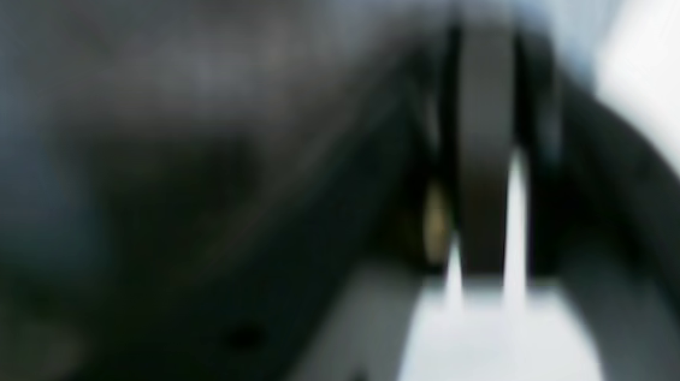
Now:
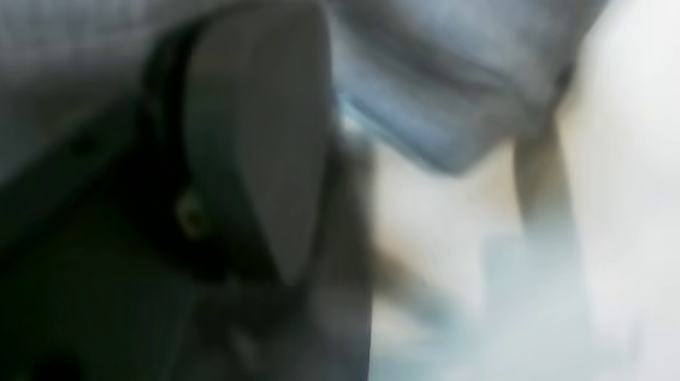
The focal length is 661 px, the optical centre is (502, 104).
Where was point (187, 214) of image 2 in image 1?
on the gripper
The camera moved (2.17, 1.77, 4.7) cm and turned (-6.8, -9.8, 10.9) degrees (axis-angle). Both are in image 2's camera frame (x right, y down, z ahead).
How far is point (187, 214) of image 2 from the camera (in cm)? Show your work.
Match in image 1: it moves with the camera, so can't triangulate
Depth ≈ 7.9 cm
